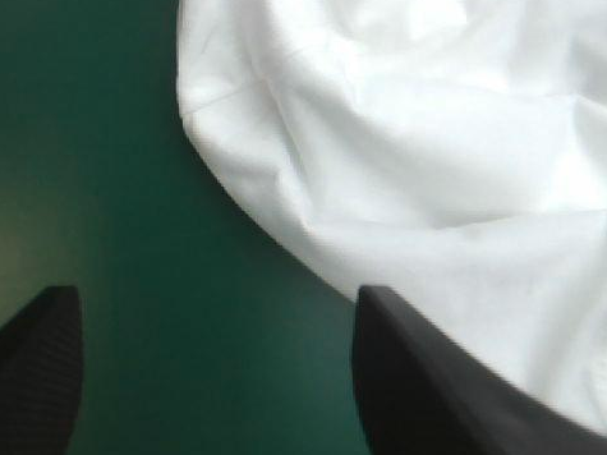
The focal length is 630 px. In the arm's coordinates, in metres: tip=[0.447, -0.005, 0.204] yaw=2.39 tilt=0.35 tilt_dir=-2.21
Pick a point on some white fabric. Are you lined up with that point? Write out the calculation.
White fabric: pixel (404, 79)
Spot straight below the gripper: (232, 243)
Gap right in the picture ≈ 0.063 m
Gap up in the picture ≈ 0.059 m
Picture right, in the arm's axes = (cos(yaw), sin(yaw)) = (cos(2.39), sin(2.39)) = (-0.731, 0.683)
Picture up, in the arm's axes = (-sin(yaw), cos(yaw)) = (-0.683, -0.731)
Move = gap right × picture right + gap up × picture up = 0.063 × (-0.731, 0.683) + 0.059 × (-0.683, -0.731) = (-0.086, 0.000) m
Target = tip + move = (0.447, -0.005) + (-0.086, 0.000) = (0.361, -0.005) m
Distance to move = √((-0.086)² + 0.000²) = 0.086 m
Lined up (within 0.02 m)? 0.086 ≥ 0.02, so no
